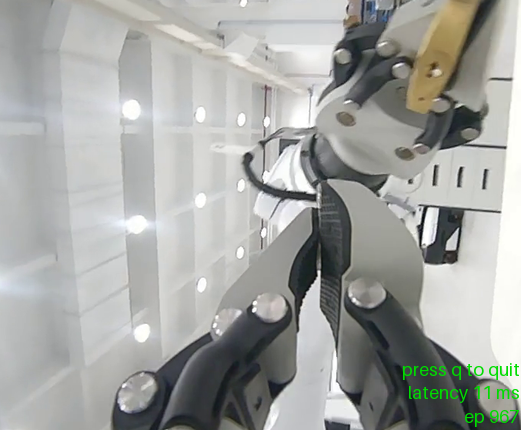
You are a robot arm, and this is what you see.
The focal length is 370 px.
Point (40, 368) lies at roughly 3.60 m from the camera.
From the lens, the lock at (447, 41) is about 0.12 m away.
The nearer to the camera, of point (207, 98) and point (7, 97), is point (7, 97).
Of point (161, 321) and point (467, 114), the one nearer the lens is point (467, 114).
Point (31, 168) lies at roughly 3.38 m from the camera.
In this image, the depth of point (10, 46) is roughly 3.13 m.
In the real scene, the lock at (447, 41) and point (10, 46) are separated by 3.91 m, point to point.
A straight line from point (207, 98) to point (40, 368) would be 4.01 m long.
